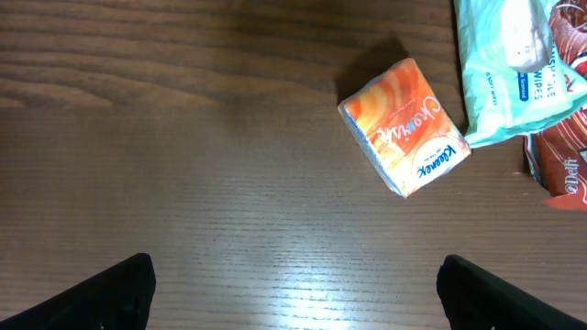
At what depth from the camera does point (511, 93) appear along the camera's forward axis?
179 mm

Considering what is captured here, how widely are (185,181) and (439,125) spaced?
0.568ft

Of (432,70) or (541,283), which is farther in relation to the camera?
(541,283)

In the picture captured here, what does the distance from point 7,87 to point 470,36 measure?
1.004 ft

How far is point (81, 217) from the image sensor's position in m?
0.21

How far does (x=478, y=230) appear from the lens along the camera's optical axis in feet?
0.73

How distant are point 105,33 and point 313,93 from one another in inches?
5.70

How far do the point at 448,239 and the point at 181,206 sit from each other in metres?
0.20

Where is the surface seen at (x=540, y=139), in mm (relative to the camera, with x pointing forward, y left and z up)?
(203, -168, 18)

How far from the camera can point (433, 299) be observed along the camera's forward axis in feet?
0.75

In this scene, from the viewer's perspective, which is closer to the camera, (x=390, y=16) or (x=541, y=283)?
(x=390, y=16)

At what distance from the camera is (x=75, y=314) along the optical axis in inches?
2.50

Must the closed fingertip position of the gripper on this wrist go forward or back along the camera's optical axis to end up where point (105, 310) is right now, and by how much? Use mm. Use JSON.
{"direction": "back", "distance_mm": 23}

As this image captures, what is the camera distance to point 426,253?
0.23m

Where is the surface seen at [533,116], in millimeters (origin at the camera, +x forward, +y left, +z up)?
(181, -145, 30)

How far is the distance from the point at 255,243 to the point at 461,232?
0.15 meters

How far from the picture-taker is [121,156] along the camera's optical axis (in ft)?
0.69

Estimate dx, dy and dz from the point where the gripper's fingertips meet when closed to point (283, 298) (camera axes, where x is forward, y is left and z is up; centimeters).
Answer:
(13.2, 0.9, -6.8)

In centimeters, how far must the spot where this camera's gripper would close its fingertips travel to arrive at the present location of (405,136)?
12.0

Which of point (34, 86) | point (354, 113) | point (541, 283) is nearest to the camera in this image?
point (354, 113)

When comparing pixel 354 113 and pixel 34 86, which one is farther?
pixel 34 86

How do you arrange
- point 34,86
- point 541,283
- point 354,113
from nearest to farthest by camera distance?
point 354,113
point 34,86
point 541,283

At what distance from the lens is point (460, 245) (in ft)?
0.74

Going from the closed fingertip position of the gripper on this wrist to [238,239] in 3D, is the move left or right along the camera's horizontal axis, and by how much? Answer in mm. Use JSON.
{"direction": "left", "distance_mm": 41}

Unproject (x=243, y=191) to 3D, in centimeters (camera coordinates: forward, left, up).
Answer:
(21.5, 3.8, -1.8)

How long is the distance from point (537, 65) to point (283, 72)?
5.95 inches

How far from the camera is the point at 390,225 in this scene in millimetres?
221
